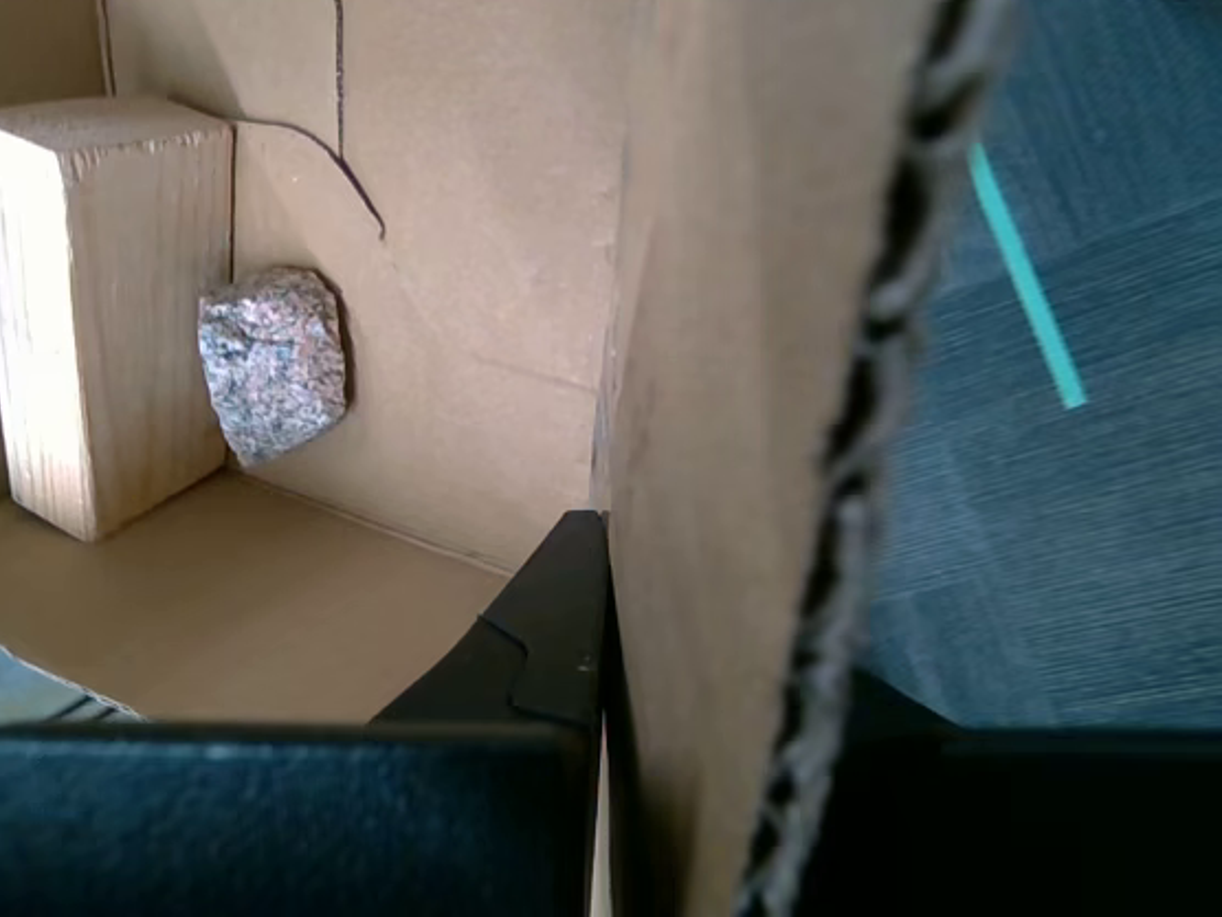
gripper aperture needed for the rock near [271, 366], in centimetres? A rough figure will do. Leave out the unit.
4
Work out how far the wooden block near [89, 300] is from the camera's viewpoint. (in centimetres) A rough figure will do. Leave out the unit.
22
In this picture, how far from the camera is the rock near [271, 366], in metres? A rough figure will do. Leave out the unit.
0.25
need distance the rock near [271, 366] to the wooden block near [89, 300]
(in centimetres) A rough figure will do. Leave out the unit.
5
